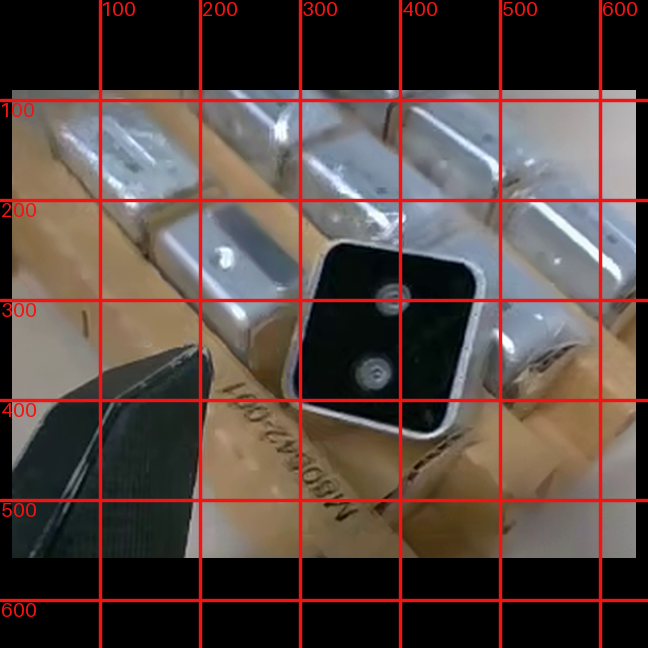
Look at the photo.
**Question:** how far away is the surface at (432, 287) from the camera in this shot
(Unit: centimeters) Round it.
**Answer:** 17cm.

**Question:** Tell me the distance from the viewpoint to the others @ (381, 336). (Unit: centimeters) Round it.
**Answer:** 17cm.

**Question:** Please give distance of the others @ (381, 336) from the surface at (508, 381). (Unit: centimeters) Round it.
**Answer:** 4cm.

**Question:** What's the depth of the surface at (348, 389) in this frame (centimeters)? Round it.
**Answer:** 17cm.

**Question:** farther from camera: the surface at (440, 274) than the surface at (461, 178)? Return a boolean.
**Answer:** False

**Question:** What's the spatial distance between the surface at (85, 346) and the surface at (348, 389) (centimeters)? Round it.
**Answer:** 10cm.

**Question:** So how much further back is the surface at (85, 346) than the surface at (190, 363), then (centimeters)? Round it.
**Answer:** 14cm.

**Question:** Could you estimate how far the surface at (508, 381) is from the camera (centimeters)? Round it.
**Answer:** 19cm.

